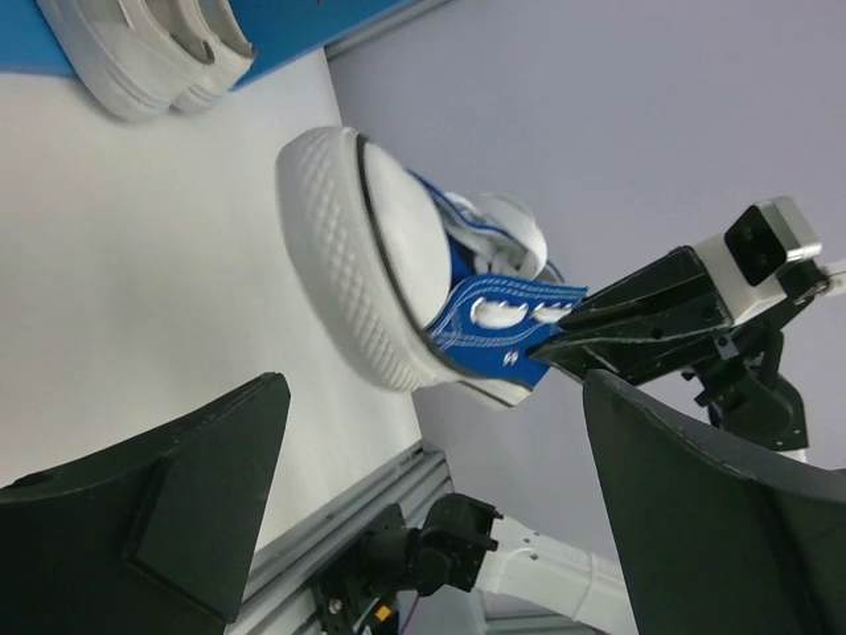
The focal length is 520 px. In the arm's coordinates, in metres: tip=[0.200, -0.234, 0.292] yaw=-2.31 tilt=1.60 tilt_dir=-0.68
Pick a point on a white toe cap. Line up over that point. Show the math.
White toe cap: pixel (377, 271)
Going straight down, the gripper lands: left of the picture
Error right in the picture ≈ -0.023 m (as if seen from straight overhead; perspective puts the point's pixel right of the landing spot)
Error up in the picture ≈ 0.031 m
Picture right, in the arm's axes = (cos(yaw), sin(yaw)) = (cos(-2.31), sin(-2.31)) = (-0.674, -0.739)
Picture up, in the arm's axes = (-sin(yaw), cos(yaw)) = (0.739, -0.674)
Move = error right × picture right + error up × picture up = -0.023 × (-0.674, -0.739) + 0.031 × (0.739, -0.674) = (0.038, -0.004) m
New position = tip + move = (0.200, -0.234) + (0.038, -0.004) = (0.238, -0.238) m
Length of the move = √(0.038² + (-0.004)²) = 0.038 m
Lined up already (within 0.02 m)? 0.038 ≥ 0.02, so no
